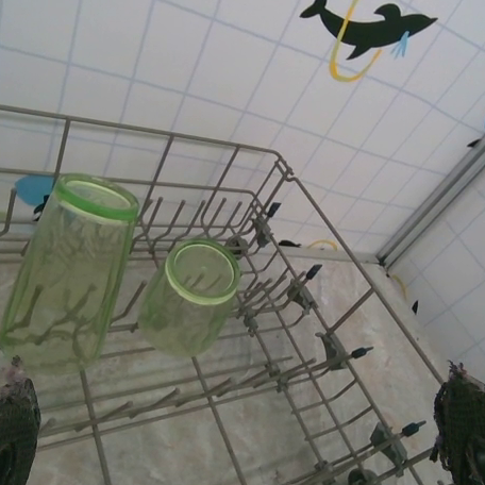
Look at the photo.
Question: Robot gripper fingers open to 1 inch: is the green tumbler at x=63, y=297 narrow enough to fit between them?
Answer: No

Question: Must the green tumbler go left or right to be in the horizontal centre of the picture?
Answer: Right

